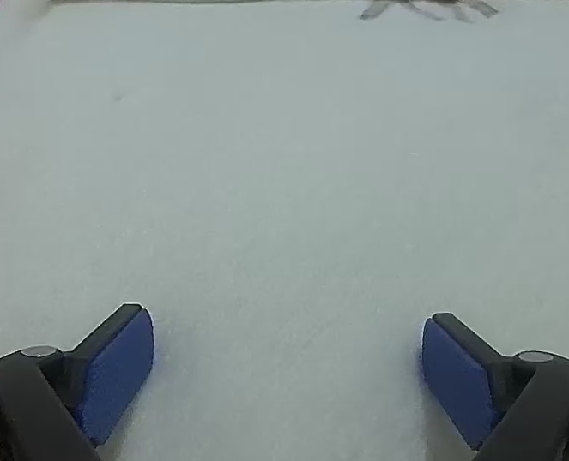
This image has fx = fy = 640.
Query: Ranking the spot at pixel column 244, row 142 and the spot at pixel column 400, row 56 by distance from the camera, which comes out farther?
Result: Comparing the spot at pixel column 400, row 56 and the spot at pixel column 244, row 142, the more distant object is the spot at pixel column 400, row 56.
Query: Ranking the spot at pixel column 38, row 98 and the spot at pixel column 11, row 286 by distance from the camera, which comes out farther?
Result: Comparing the spot at pixel column 11, row 286 and the spot at pixel column 38, row 98, the more distant object is the spot at pixel column 38, row 98.
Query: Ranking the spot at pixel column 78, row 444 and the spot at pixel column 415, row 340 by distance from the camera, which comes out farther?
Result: Comparing the spot at pixel column 415, row 340 and the spot at pixel column 78, row 444, the more distant object is the spot at pixel column 415, row 340.
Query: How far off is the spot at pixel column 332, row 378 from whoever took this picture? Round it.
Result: The range from the camera to the spot at pixel column 332, row 378 is 6 in.
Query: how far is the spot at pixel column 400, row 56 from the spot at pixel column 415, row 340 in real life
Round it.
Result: In the real scene, the spot at pixel column 415, row 340 and the spot at pixel column 400, row 56 are separated by 7 in, point to point.
